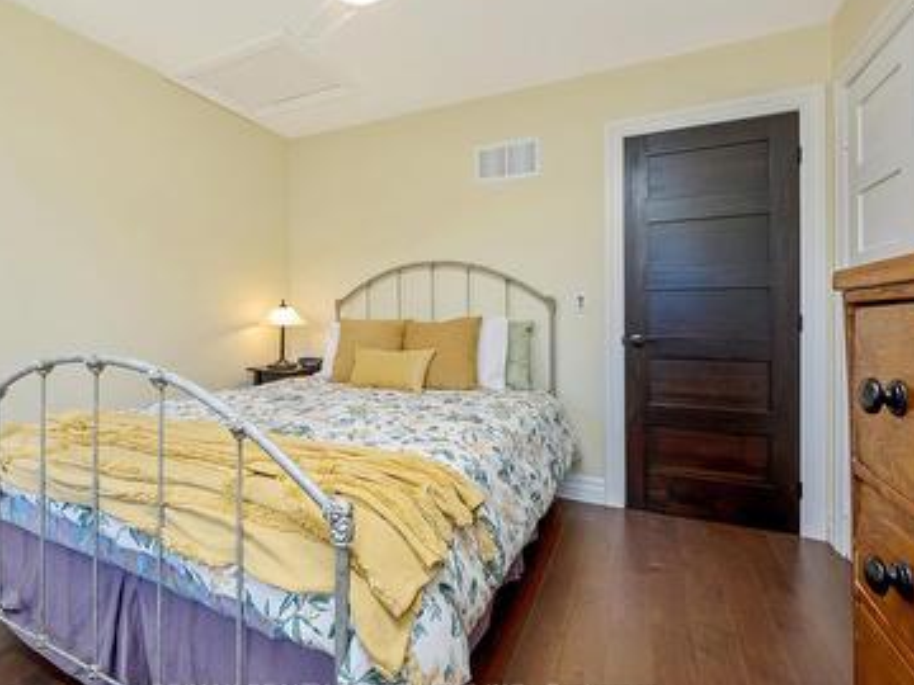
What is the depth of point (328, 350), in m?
3.471
